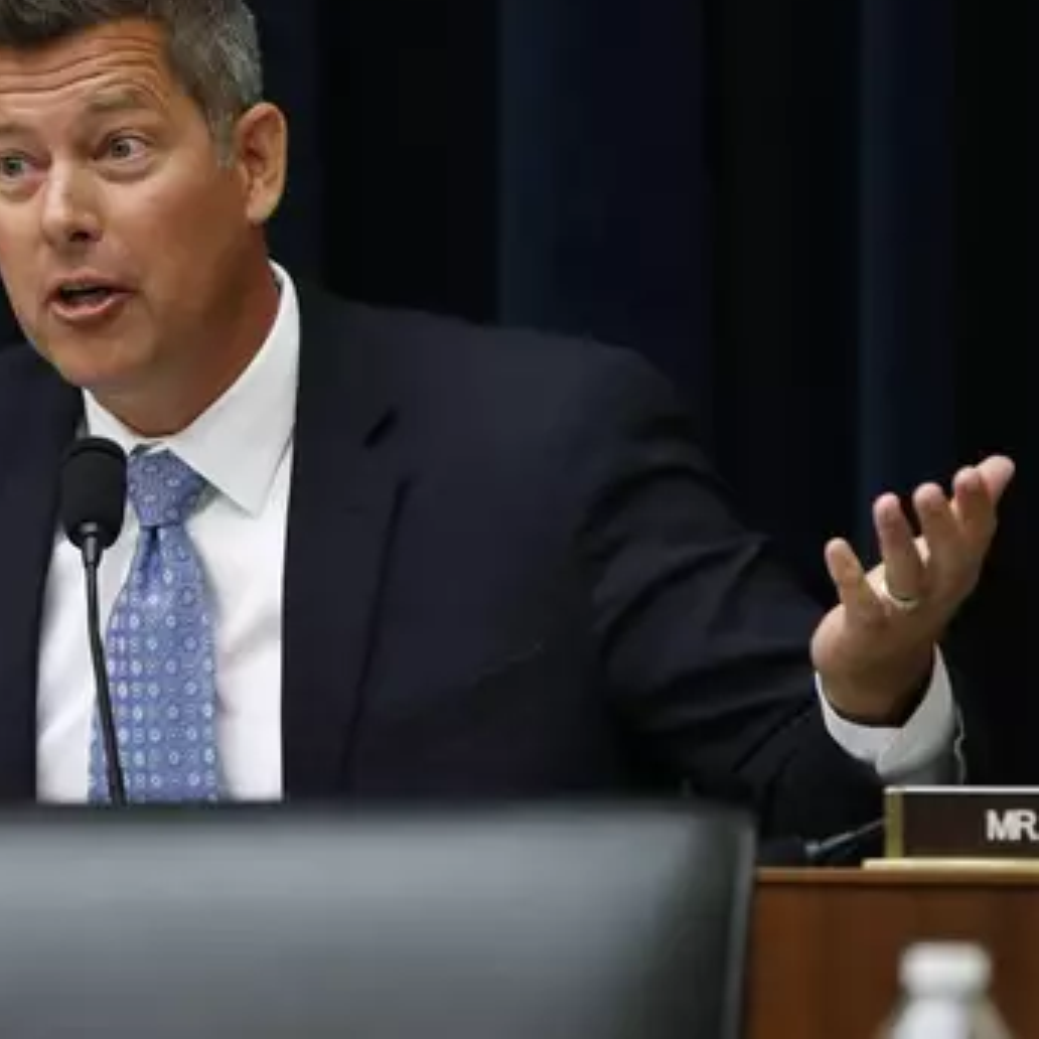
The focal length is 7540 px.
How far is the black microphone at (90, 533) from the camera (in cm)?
442.2
